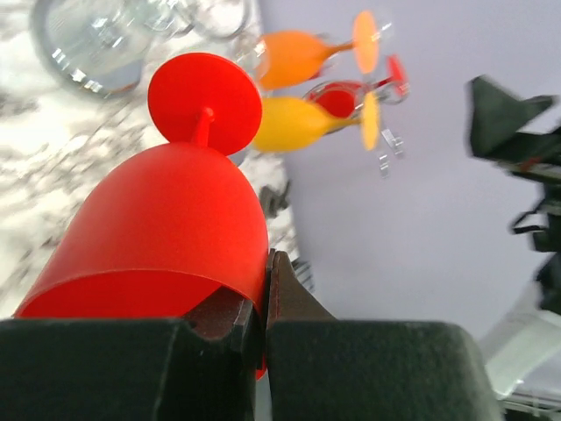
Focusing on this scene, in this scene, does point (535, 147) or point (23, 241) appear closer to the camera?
point (535, 147)

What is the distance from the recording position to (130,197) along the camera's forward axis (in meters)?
0.109

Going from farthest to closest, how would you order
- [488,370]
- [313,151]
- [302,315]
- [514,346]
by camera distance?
[313,151]
[488,370]
[514,346]
[302,315]

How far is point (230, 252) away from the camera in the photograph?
104 mm

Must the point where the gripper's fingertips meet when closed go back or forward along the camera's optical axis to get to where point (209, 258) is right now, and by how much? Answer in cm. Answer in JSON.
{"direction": "back", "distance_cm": 5.1}

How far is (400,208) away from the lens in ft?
2.627

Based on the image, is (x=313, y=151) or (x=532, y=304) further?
(x=313, y=151)

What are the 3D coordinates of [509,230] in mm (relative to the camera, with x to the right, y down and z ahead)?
(461, 32, 694)

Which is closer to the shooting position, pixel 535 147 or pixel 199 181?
pixel 199 181

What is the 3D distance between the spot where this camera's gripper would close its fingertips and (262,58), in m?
0.346

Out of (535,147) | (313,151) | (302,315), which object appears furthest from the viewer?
(313,151)

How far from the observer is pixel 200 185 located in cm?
12.2

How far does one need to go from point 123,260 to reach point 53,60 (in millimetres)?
471

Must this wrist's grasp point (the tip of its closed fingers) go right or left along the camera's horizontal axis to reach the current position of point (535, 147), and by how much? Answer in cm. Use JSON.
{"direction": "right", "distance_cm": 24.4}

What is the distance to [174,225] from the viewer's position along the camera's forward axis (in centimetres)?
10.4

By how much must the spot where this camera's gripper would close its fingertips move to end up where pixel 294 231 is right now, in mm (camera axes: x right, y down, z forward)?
(36, 26, 788)

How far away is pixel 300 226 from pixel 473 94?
0.667 meters

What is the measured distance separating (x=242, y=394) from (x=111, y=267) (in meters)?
0.049

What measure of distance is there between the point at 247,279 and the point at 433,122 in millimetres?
741

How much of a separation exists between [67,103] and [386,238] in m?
0.691

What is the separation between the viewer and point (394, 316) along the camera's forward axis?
869mm

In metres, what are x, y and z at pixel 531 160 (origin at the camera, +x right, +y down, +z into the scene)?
(0.229, -0.050, 0.314)

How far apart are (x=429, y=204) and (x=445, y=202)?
0.115ft

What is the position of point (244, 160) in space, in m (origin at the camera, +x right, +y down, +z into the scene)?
(-0.086, -0.119, 0.752)

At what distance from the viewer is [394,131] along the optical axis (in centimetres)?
77.4

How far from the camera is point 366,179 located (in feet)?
2.715

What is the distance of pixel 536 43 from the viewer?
0.615 metres
